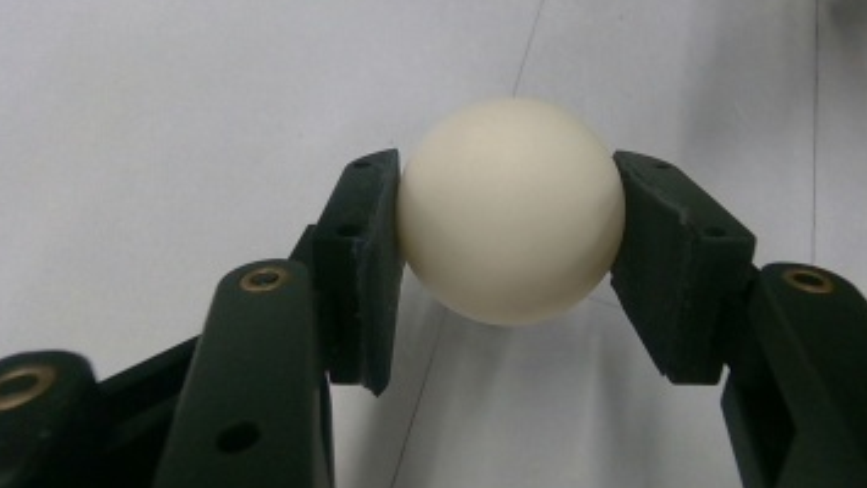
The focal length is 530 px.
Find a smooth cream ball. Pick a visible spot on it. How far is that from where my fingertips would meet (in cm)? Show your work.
Where the fingertips would meet: at (494, 218), depth ≈ 10.8 cm
Smooth cream ball: at (509, 206), depth ≈ 7.1 cm
Ahead = object depth - fingertip depth = 7.1 - 10.8 = -3.7 cm
Right of the fingertips ≈ 0.0 cm
Down from the fingertips ≈ 0.0 cm
Straight-line distance = √(ahead² + right² + down²) = √((-3.7)² + 0.0² + 0.0²) = 3.7 cm
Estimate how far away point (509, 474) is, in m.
0.114
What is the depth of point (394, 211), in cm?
8.8
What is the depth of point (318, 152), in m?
0.139
